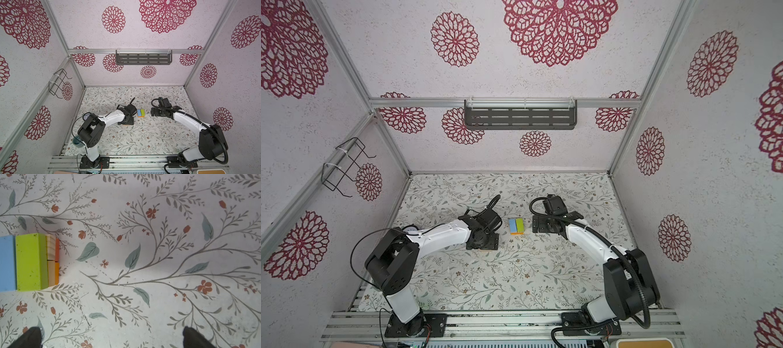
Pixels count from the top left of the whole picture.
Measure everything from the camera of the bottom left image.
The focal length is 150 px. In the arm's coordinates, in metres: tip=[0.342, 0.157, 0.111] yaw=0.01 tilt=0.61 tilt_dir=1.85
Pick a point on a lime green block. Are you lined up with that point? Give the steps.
Lime green block: pixel (30, 261)
Where the gripper would land if lowered straight down: (124, 304)
Gap right in the image ~ -0.101 m
Gap up in the image ~ 0.050 m
Image right, in the arm's axes = (cos(yaw), sin(yaw)) = (cos(0.01), sin(0.01)) = (1.000, 0.010)
Image up, in the arm's axes = (-sin(yaw), cos(yaw)) = (-0.010, 1.000)
Move = gap right * image right + gap up * image up = -0.101 * (1.000, 0.010) + 0.050 * (-0.010, 1.000) = (-0.102, 0.049) m
Target = tip + move = (0.342, 0.157) + (-0.102, 0.049) = (0.240, 0.206) m
Length of the move = sqrt((-0.102)**2 + 0.049**2) = 0.113 m
Lined up (within 0.02 m)? 0.113 >= 0.02, so no
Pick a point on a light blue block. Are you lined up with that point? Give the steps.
Light blue block: pixel (4, 263)
Where the gripper would land if lowered straight down: (124, 304)
Gap right in the image ~ -0.134 m
Gap up in the image ~ 0.048 m
Image right, in the arm's axes = (cos(yaw), sin(yaw)) = (cos(0.01), sin(0.01)) = (1.000, 0.010)
Image up, in the arm's axes = (-sin(yaw), cos(yaw)) = (-0.010, 1.000)
Move = gap right * image right + gap up * image up = -0.134 * (1.000, 0.010) + 0.048 * (-0.010, 1.000) = (-0.134, 0.047) m
Target = tip + move = (0.342, 0.157) + (-0.134, 0.047) = (0.208, 0.204) m
Length of the move = sqrt((-0.134)**2 + 0.047**2) = 0.142 m
Lined up (within 0.02 m)? 0.142 >= 0.02, so no
